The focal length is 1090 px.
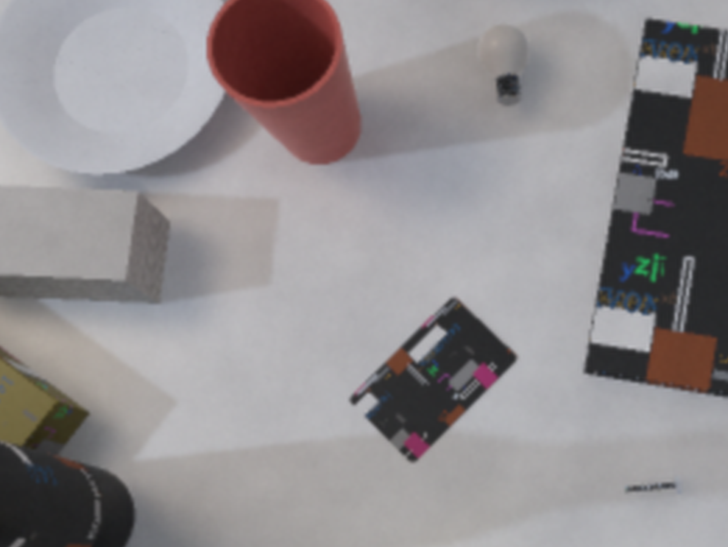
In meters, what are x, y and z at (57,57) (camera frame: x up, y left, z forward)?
(0.129, 0.182, 0.728)

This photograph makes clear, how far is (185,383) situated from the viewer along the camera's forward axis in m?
0.655

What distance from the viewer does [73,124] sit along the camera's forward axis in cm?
71.1

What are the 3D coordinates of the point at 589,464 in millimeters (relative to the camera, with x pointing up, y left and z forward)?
(-106, -125, 595)

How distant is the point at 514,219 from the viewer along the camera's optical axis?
0.645 metres

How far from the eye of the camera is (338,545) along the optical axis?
0.610m

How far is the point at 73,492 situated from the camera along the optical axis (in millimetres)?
571

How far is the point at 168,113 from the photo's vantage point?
27.64 inches

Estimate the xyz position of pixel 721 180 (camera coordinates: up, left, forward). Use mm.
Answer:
(55, -205, 614)

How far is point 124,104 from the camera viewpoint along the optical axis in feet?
2.330

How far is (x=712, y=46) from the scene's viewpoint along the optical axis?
0.639 m

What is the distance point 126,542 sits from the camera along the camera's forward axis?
63.3 cm
